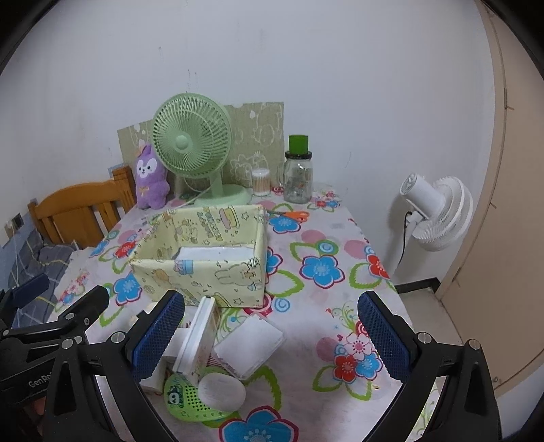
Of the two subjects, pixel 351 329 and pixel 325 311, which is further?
pixel 325 311

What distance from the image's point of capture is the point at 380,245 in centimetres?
86.5

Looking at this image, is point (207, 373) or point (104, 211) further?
point (104, 211)

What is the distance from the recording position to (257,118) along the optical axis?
57.6 centimetres

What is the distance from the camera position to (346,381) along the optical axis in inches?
7.73

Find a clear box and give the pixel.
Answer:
[250,343]

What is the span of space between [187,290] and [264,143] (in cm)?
51.4

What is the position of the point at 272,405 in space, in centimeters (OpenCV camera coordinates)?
(0.2, 19.7, 18.0)

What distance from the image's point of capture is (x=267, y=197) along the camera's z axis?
62.6cm

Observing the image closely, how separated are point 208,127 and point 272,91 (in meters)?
0.28

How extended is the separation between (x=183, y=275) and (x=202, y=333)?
79 millimetres

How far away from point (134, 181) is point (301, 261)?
67.7cm

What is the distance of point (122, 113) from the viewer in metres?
0.51

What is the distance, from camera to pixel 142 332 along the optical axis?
0.221 feet

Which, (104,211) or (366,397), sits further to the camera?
(104,211)

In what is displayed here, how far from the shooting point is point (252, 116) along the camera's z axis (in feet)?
1.88

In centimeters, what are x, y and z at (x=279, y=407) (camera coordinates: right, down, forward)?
(1.1, 19.9, 17.7)

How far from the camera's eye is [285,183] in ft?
1.85
